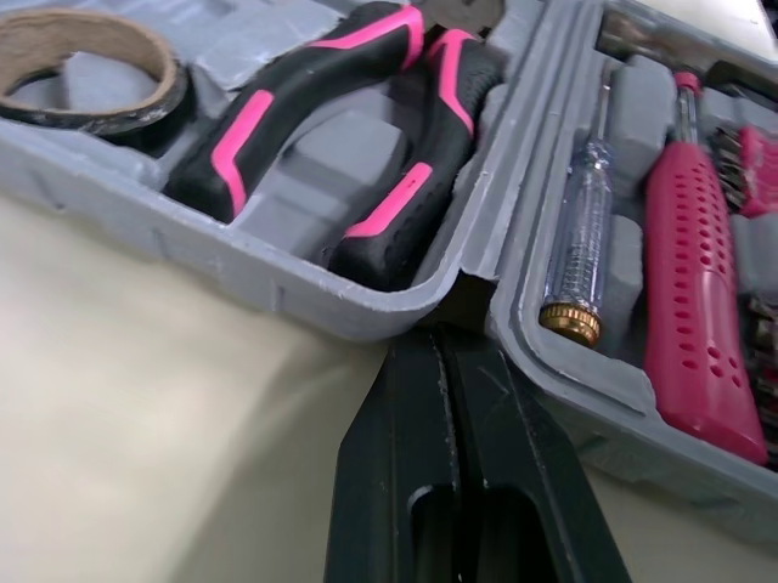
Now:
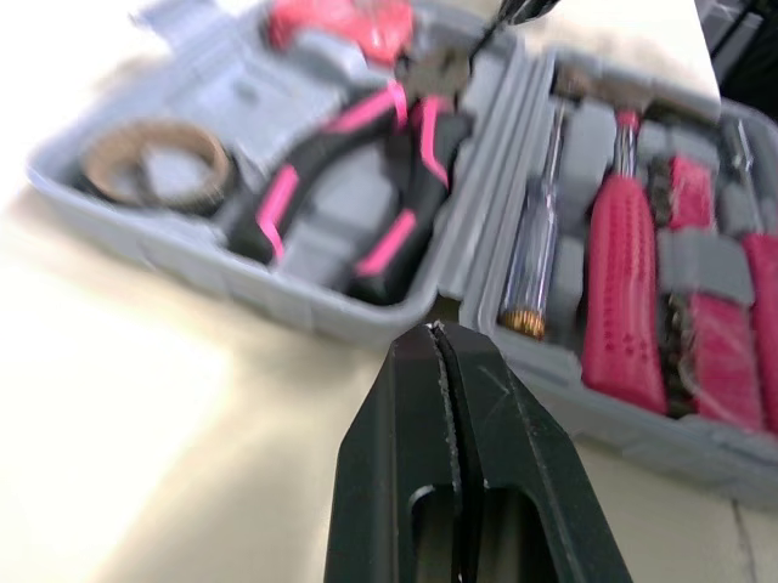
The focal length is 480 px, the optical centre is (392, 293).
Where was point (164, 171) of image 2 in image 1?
[86, 82]
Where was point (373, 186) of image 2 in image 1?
[374, 131]
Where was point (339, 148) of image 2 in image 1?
[332, 76]
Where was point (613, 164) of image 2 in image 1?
[672, 131]
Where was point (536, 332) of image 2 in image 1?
[590, 335]
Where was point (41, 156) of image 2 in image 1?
out of view
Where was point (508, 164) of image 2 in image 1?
[551, 115]
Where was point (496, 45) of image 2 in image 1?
out of view
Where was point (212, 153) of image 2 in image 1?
[158, 65]
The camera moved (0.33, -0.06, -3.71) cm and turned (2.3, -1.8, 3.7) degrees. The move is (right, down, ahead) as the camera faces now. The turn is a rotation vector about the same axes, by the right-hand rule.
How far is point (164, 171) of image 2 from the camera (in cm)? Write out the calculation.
In image 1: (86, 82)
Lens distortion: small
Corrected for the turn = (86, 82) rotated by (-2.3, 1.8, -3.7) degrees = (100, 127)
Disparity in x = 100 − 164 = -64 px
Pixels from centre = 100 − 392 = -292 px
Depth = (focal length × move right − pixels from centre × move ahead) / disparity = (480 × 0.33 − (-292) × (-3.71)) / (-64) = (158.4 − 1083.32) / (-64) = -924.92 / (-64) = 14.5 cm
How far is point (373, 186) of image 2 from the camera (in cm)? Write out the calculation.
In image 1: (374, 131)
Lens distortion: small
Corrected for the turn = (374, 131) rotated by (-2.3, 1.8, -3.7) degrees = (380, 153)
Disparity in y = 153 − 186 = -33 px
Pixels from centre = 153 − 293 = -140 px
Depth = (focal length × move down − pixels from centre × move ahead) / disparity = (480 × (-0.06) − (-140) × (-3.71)) / (-33) = (-28.8 − 519.4) / (-33) = -548.2 / (-33) = 16.6 cm
